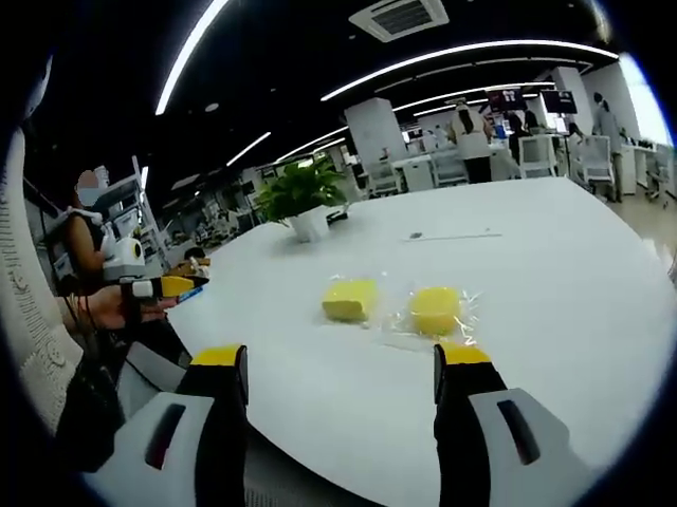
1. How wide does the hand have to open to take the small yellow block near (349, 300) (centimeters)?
approx. 9.7 centimeters
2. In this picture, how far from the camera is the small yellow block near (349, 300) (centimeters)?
approx. 38.0 centimeters
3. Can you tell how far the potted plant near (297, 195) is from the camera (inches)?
approx. 31.0 inches
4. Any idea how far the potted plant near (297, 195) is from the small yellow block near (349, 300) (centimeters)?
approx. 52.6 centimeters
